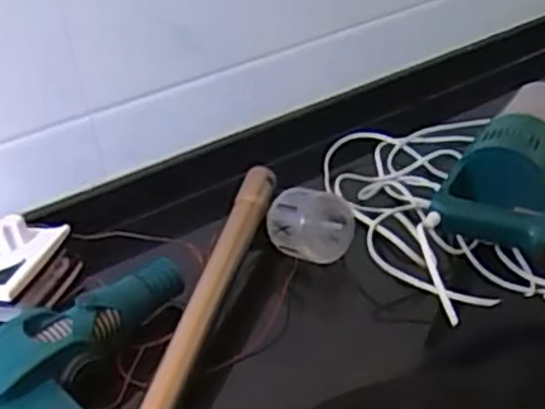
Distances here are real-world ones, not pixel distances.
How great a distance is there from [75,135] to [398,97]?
1.478ft

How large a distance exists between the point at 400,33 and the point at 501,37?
21.2 cm

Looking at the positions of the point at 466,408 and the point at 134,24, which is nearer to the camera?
the point at 466,408

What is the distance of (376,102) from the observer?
3.374ft

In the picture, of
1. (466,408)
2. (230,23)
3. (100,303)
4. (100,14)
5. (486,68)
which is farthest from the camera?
(486,68)

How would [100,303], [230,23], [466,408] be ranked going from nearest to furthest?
[466,408]
[100,303]
[230,23]

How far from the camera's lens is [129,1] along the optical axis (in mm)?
790

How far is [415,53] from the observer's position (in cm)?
106.3

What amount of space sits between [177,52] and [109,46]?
0.09 m

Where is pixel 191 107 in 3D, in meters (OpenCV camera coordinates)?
(-0.094, -0.112, 0.887)

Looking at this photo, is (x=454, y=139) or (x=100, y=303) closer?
(x=100, y=303)

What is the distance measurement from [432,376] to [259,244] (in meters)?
0.33

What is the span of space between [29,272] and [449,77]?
2.198 feet

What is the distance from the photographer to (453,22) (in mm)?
1095

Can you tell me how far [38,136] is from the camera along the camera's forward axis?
789 millimetres

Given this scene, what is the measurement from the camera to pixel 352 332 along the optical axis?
74.6cm

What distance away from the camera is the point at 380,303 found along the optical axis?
798mm

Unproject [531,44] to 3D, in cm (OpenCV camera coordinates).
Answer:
(40.9, -25.1, 119.3)

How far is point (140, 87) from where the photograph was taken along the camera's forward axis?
84.4cm

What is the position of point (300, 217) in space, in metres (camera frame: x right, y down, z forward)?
(0.028, 0.013, 0.737)

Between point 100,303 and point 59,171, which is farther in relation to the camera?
point 59,171

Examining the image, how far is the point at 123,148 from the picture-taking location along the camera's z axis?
851 mm

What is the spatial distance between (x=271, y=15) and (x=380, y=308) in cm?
36.5
